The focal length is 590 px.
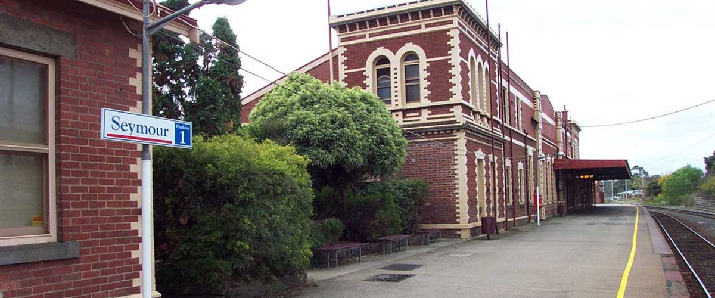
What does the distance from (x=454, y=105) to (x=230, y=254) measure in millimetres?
14502

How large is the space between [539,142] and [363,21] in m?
19.3

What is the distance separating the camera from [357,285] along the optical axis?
1116 cm

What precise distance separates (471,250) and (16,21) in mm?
14500

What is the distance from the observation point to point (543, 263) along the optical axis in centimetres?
1413

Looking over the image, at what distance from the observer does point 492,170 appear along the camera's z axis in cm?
2586

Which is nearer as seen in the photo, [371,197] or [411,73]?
[371,197]

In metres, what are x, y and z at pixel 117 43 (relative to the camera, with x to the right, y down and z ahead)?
(-2.73, -1.20, 6.74)

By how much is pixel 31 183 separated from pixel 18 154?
33 cm

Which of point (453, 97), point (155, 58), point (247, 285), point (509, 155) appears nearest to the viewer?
point (247, 285)

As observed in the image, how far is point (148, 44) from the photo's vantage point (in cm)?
610

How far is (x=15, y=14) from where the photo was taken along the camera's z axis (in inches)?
227

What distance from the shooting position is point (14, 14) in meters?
5.75

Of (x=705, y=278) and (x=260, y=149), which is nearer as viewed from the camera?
(x=260, y=149)

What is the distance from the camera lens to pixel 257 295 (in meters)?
9.59

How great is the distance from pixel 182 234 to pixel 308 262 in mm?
2619

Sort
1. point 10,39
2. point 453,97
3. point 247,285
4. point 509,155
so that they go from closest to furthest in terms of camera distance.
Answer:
point 10,39 → point 247,285 → point 453,97 → point 509,155

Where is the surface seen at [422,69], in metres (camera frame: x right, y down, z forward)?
(2.51, -3.06, 22.83)

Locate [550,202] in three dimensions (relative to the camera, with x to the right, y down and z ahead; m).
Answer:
(13.57, 3.78, 41.59)

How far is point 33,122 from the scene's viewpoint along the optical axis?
19.9ft

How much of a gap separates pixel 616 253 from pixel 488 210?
860 centimetres

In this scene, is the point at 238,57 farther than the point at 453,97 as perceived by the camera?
No

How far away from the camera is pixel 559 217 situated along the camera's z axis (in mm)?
39188
